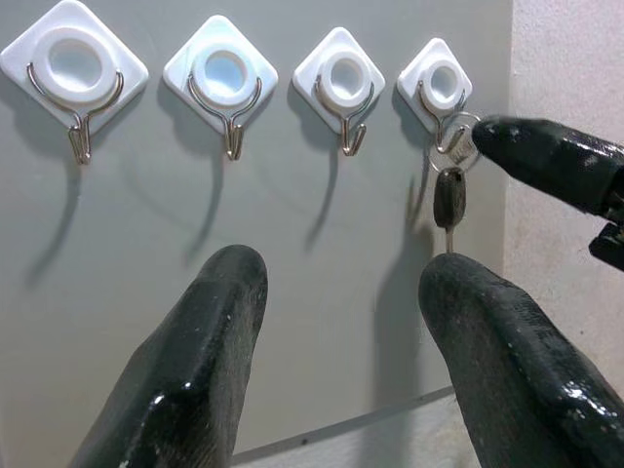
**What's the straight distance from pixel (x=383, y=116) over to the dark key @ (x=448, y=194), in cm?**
5.9

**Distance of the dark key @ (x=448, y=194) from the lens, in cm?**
23.1

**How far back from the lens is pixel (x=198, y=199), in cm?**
18.5

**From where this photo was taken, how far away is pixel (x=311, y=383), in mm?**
225

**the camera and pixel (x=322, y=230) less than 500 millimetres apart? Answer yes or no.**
Yes.

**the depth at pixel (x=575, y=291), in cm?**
31.6

